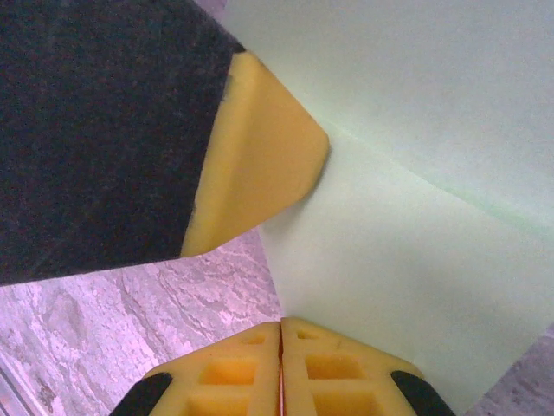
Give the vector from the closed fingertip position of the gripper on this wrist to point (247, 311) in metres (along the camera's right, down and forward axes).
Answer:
(-0.011, -0.003, 0.012)

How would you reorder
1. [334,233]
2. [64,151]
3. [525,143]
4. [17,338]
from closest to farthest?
[64,151]
[525,143]
[334,233]
[17,338]

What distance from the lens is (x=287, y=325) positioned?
0.086 m

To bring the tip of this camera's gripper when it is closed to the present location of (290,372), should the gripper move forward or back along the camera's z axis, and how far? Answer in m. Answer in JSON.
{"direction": "back", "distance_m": 0.029}

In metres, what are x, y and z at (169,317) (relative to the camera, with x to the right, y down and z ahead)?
(-0.040, 0.040, 0.124)

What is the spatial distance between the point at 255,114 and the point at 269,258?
0.053m

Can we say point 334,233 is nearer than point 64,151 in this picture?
No

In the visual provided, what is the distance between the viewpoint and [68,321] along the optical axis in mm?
163

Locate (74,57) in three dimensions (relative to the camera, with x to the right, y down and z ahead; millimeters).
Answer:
(-23, -17, 38)

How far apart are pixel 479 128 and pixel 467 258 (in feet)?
0.089

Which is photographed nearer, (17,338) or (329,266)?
(329,266)

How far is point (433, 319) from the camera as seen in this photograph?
77 millimetres

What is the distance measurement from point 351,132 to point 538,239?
44mm

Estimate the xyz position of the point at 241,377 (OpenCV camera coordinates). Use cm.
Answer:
(-0.8, 3.6, 7.2)

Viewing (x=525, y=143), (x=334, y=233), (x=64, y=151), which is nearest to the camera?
(x=64, y=151)

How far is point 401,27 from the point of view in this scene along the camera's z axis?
0.235ft

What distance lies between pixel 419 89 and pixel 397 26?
14 millimetres

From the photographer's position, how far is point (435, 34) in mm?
69

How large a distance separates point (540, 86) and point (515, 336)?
0.162ft

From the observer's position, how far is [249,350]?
0.240ft

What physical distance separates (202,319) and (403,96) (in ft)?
0.303

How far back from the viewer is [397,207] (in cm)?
7.7

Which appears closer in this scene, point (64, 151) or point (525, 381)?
point (64, 151)

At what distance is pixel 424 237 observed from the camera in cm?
7.5

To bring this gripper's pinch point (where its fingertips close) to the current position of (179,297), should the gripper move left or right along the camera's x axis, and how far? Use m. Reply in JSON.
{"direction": "left", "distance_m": 0.036}

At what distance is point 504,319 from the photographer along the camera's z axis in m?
0.069

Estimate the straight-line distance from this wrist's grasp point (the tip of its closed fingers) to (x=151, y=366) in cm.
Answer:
7.1
